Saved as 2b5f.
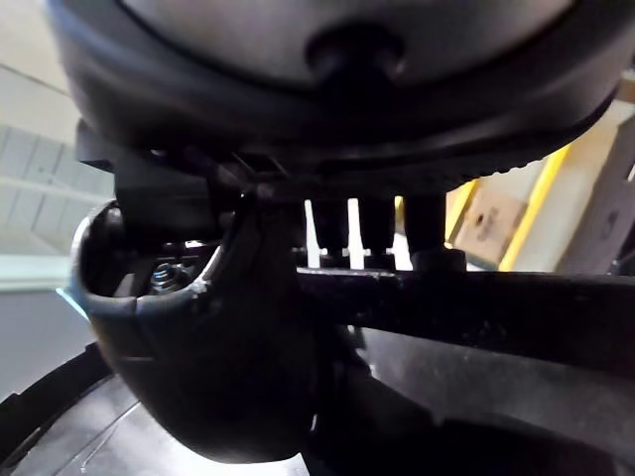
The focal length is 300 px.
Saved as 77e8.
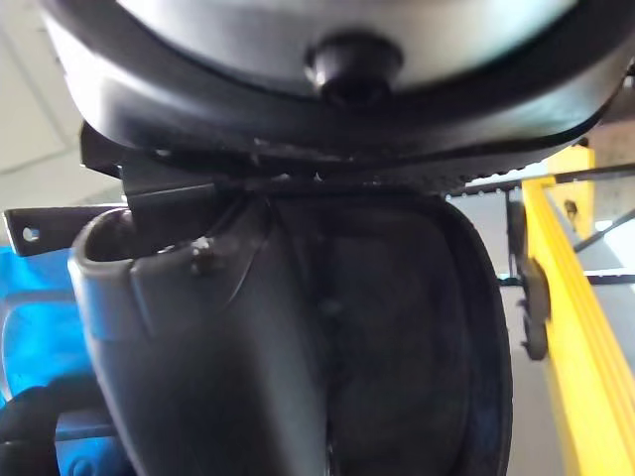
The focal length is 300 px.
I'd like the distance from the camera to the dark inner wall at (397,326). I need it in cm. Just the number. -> 11.4
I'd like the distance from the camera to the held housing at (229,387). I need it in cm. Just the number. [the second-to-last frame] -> 6.9
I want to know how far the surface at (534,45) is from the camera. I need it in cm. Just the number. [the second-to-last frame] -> 4.6
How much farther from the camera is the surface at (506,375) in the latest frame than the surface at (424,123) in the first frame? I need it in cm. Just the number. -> 5.6
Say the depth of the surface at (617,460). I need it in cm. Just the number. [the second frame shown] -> 34.4
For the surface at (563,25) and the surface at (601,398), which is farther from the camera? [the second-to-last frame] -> surface at (601,398)
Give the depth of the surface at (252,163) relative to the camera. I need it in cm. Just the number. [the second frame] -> 6.9
